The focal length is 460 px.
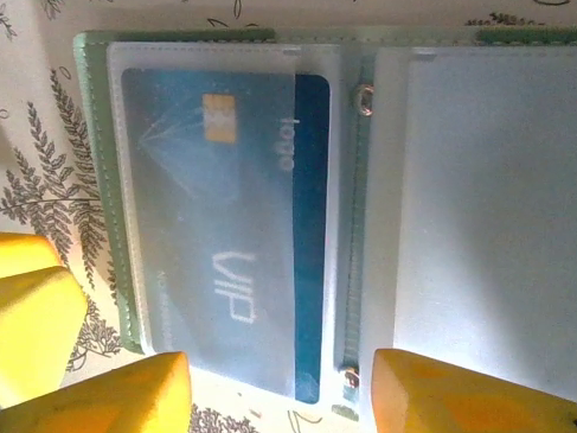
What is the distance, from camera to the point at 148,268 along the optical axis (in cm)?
13.5

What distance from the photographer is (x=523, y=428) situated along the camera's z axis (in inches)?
2.56

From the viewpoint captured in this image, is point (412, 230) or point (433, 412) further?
point (412, 230)

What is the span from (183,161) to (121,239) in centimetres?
5.4

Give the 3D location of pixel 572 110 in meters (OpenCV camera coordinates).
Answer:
(0.053, -0.020, 0.087)

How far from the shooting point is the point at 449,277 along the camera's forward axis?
105 millimetres

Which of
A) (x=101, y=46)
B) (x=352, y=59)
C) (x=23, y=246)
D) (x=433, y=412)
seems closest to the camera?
(x=433, y=412)

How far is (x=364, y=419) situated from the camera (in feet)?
0.44

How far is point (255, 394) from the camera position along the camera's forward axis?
5.93 inches

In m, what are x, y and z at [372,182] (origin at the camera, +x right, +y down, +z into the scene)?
(0.020, -0.008, 0.108)

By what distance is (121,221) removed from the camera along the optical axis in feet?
0.50

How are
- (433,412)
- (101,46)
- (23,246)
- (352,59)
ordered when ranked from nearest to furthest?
(433,412) → (352,59) → (101,46) → (23,246)

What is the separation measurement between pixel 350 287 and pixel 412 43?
0.06 metres

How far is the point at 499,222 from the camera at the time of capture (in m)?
0.10

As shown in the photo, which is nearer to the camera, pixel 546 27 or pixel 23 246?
pixel 546 27

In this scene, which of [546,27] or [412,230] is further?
[412,230]

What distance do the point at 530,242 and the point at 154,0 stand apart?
0.351ft

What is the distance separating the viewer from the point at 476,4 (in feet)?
0.29

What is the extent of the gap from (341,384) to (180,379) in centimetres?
5.8

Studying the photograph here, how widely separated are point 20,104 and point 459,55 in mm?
141

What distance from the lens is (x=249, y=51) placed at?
0.336 ft

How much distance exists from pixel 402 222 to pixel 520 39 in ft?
0.14

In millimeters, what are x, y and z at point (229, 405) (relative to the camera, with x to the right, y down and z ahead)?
(-20, 64, 159)
